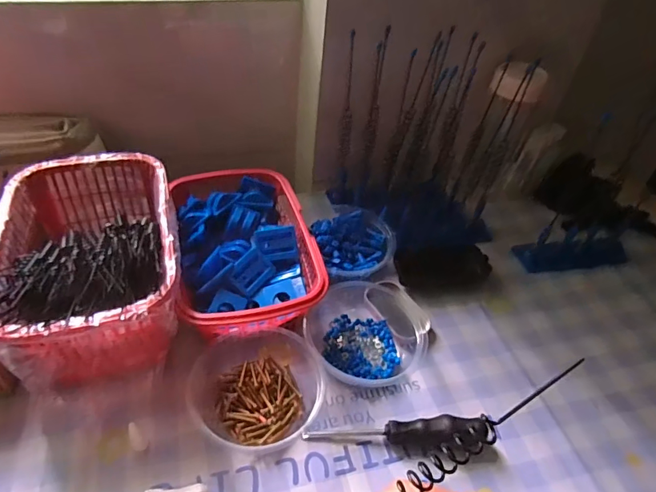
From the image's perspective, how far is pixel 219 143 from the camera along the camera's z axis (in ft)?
2.844

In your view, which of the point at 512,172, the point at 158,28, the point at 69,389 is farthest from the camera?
the point at 158,28

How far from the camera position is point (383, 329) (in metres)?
0.471

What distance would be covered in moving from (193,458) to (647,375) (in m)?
0.454

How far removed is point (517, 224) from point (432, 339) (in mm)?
239

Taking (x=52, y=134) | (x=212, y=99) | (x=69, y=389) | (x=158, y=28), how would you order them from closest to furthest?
(x=69, y=389) < (x=52, y=134) < (x=158, y=28) < (x=212, y=99)

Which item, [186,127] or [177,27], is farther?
[186,127]

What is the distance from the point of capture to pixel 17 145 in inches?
18.72

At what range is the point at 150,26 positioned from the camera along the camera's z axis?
0.741 m

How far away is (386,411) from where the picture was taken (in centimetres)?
41.9

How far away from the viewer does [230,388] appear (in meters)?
0.401

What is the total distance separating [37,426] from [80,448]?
4.9cm

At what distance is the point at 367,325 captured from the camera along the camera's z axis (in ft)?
1.559

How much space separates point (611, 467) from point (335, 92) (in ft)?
1.536

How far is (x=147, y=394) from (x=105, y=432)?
44mm

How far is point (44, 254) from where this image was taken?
0.393m

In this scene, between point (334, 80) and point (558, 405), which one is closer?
point (558, 405)

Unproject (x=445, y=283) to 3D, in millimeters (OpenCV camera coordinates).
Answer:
(136, 43, 526)

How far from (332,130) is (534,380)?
0.361 metres

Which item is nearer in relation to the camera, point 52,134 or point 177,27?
point 52,134

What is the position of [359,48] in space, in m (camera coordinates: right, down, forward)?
(0.035, -0.223, 0.503)

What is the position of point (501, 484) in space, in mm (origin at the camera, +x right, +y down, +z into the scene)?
(145, 200, 380)

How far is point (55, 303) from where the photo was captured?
33.5 cm
